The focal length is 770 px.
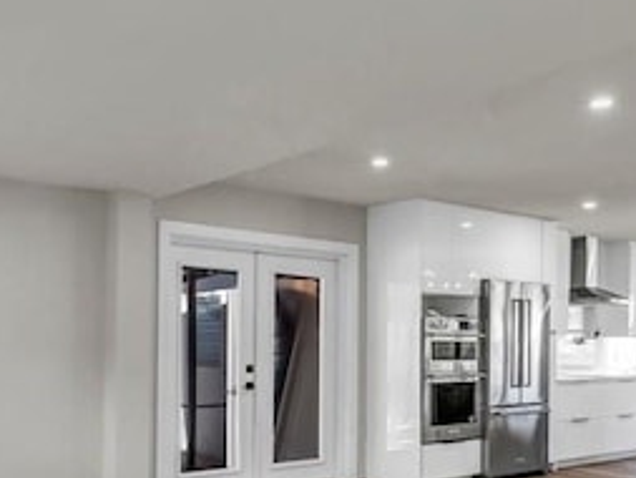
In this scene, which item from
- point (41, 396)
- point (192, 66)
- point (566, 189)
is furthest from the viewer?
point (566, 189)

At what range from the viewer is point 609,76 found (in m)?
3.60

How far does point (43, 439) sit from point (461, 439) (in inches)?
136

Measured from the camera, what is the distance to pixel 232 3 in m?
2.49

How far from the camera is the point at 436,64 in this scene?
3033 mm

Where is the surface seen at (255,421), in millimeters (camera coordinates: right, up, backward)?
(-502, -1445, -5898)

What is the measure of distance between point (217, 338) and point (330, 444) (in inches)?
56.7

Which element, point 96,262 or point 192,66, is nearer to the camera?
point 192,66

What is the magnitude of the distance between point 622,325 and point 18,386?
21.9 ft

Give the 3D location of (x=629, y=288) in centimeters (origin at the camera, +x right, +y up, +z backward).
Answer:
(347, -59, -888)

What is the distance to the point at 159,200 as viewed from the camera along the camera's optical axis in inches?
216

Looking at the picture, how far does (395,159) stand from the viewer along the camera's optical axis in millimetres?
5051

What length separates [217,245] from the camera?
5.85 meters

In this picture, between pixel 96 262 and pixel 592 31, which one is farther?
pixel 96 262

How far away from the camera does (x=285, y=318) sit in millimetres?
6259

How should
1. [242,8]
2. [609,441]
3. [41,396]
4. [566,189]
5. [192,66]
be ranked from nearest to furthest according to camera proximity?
[242,8], [192,66], [41,396], [566,189], [609,441]

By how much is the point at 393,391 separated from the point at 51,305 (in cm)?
285

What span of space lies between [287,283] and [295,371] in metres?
0.73

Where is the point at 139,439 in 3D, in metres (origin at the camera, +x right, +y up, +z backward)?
(-1.23, -1.37, -5.06)

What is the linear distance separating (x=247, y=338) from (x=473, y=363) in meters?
2.05

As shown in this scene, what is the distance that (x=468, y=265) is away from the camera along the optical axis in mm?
6720

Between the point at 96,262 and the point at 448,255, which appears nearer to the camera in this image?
the point at 96,262

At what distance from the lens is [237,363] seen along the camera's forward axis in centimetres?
584
